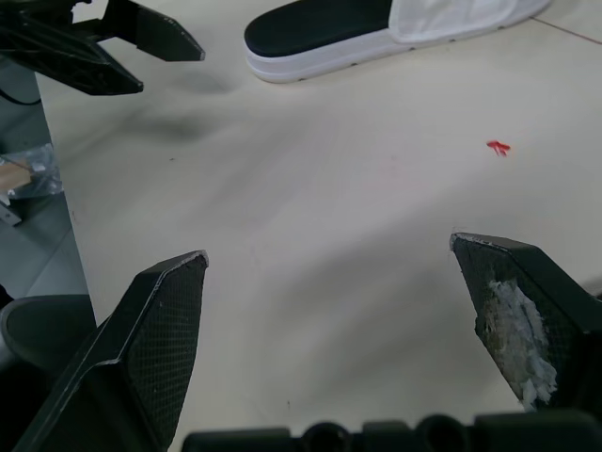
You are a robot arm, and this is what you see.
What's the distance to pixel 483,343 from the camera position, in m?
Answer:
~0.087m
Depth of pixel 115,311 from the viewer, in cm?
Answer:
~6.8cm
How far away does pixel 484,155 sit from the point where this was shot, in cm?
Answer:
~23.2cm
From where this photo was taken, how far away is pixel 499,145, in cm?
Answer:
~23.6cm
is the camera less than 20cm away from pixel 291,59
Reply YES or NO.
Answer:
NO
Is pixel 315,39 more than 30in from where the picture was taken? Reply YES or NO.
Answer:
NO
